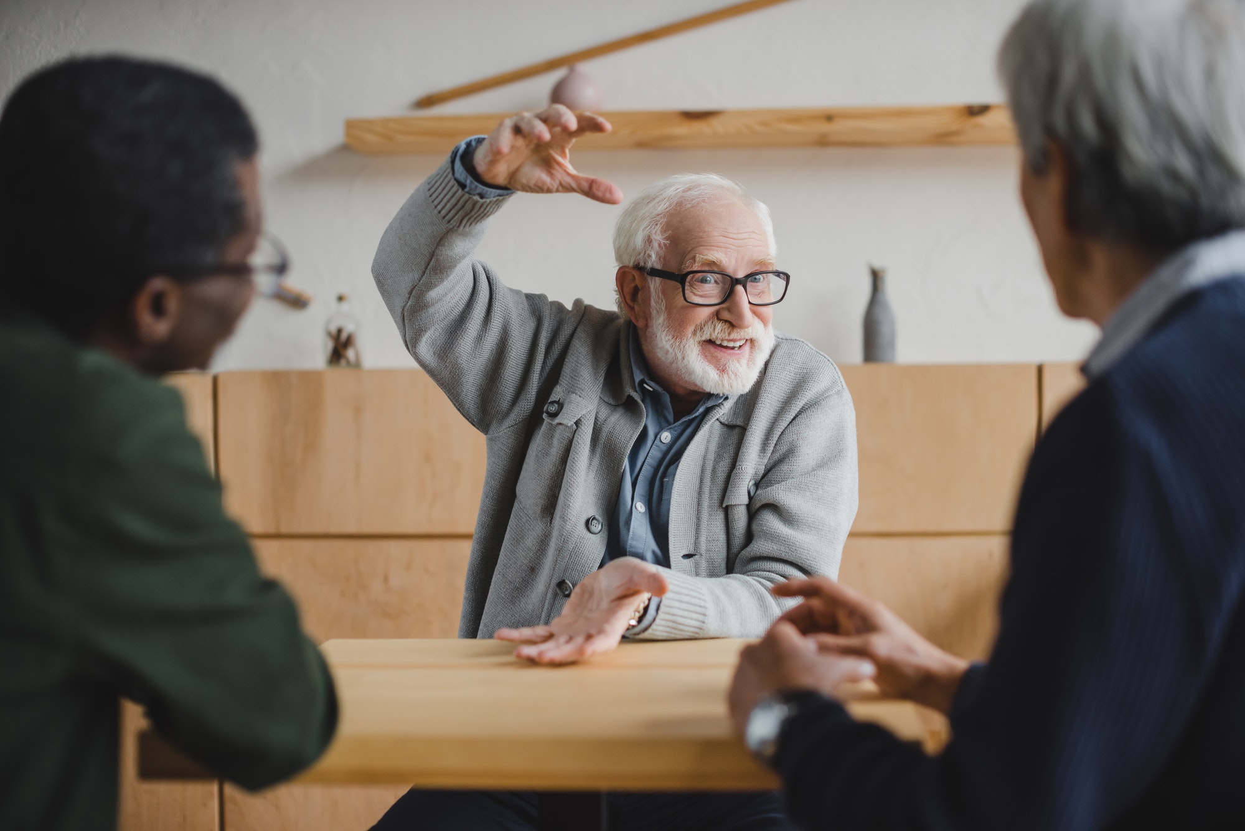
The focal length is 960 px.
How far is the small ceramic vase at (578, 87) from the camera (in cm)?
297.1
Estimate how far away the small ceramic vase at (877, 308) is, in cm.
285.7
